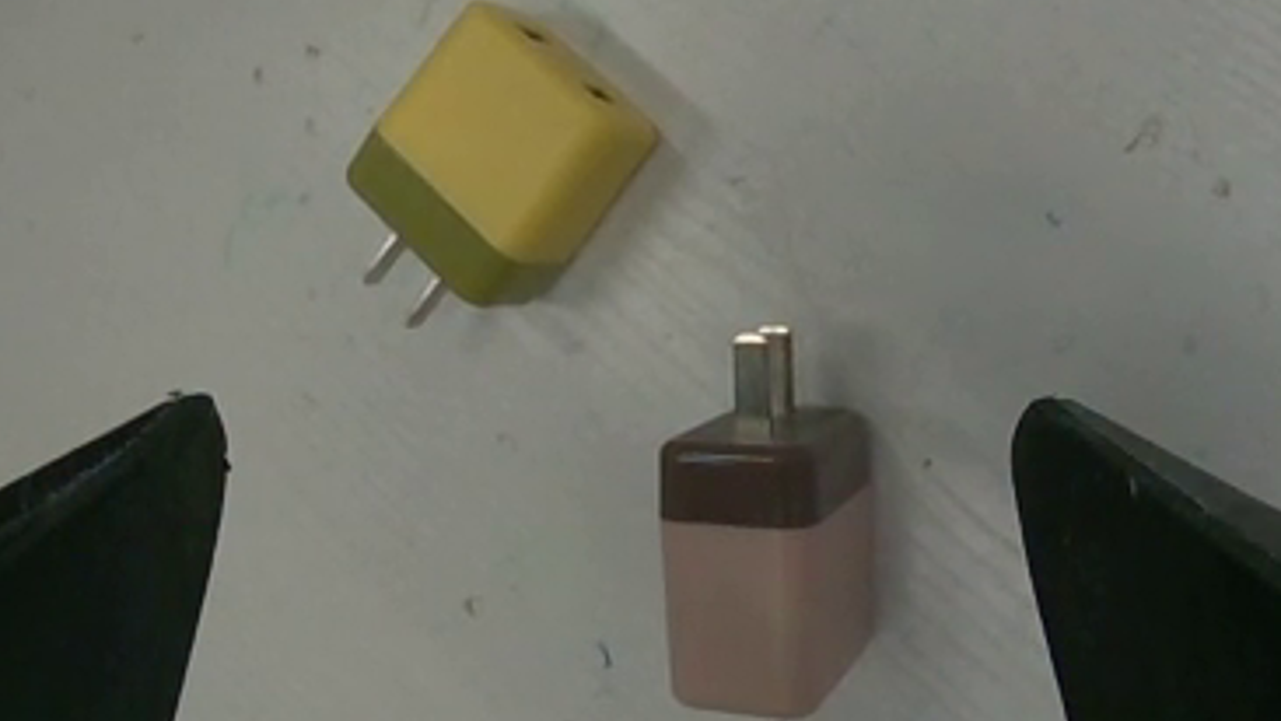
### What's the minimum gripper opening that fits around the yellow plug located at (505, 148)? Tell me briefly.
Roughly 4.4 centimetres.

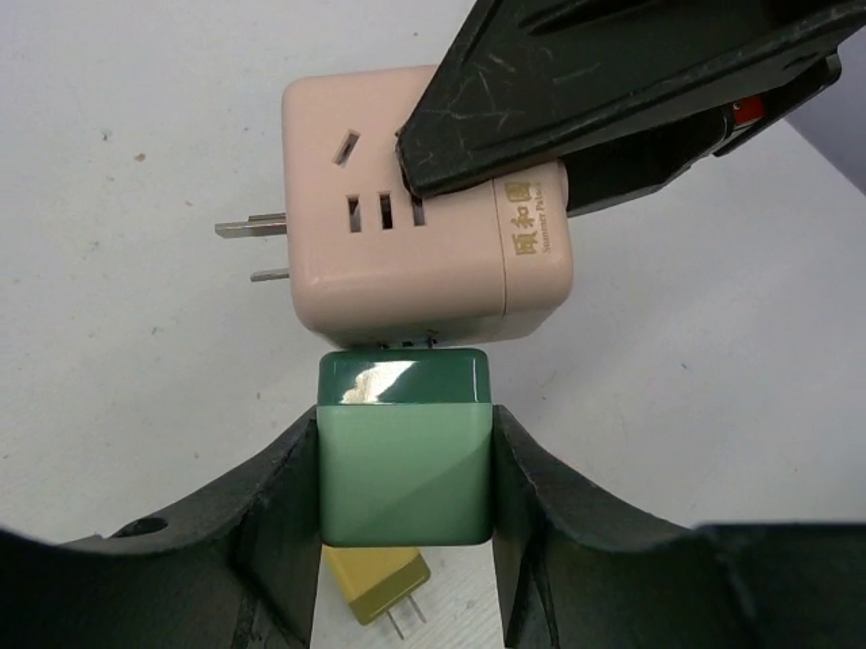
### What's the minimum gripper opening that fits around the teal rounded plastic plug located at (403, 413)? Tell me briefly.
Roughly 4.0 centimetres.

